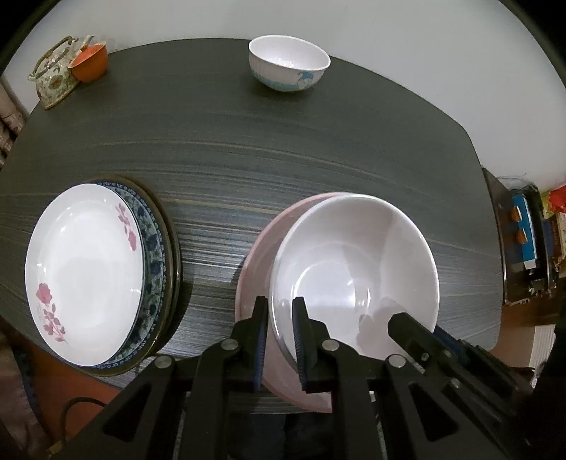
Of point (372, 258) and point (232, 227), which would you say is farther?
point (232, 227)

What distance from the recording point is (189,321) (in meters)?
0.166

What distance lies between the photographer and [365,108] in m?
0.270

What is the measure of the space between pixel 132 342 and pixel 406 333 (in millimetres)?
195

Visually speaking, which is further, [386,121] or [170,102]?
[386,121]

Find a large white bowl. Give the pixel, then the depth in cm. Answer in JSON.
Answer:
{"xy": [354, 262], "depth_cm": 14.1}

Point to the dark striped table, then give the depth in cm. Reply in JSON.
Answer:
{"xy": [283, 159], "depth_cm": 21.9}

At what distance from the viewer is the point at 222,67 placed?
0.796 feet

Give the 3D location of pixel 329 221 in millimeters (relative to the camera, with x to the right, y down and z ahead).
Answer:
(28, -11, 121)

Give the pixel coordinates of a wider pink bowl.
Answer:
[255,276]

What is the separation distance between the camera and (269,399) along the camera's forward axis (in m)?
0.162

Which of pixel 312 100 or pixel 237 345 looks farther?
pixel 312 100

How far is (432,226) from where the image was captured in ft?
0.777

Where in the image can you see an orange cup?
[90, 64]

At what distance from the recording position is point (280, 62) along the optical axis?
231 mm

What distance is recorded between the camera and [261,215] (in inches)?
7.91

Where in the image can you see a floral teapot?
(53, 74)

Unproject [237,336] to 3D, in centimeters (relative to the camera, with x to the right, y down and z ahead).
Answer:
(-1.7, 3.9, 8.2)

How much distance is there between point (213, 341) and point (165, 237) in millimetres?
95

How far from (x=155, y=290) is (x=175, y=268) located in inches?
0.96

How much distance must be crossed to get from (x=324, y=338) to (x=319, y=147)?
21.3cm

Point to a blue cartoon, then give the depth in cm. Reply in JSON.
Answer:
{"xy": [305, 80], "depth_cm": 20.6}

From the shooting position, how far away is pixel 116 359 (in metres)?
0.126
